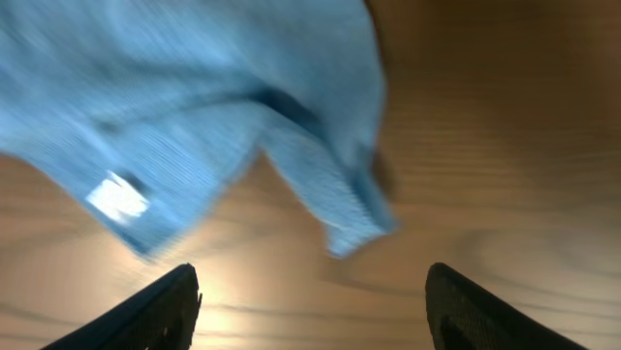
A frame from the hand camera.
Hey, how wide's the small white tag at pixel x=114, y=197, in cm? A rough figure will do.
3 cm

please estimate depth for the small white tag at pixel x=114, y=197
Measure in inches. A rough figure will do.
8 in

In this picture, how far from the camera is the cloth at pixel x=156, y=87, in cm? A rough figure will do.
17 cm

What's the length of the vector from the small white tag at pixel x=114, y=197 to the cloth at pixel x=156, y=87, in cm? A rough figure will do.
8 cm

